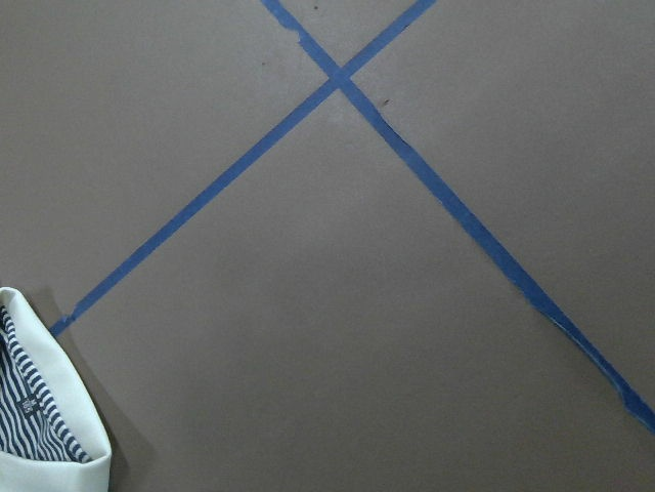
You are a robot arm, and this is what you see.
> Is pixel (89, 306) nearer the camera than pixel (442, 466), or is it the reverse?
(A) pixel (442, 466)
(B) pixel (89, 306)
A
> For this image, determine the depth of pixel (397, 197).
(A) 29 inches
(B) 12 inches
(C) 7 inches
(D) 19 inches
B
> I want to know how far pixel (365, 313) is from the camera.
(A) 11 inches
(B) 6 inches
A
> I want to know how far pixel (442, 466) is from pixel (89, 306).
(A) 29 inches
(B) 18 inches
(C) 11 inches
C
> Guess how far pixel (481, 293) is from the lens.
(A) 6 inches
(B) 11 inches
B
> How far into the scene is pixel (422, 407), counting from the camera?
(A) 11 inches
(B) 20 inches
A
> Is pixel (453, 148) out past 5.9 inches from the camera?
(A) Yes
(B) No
A
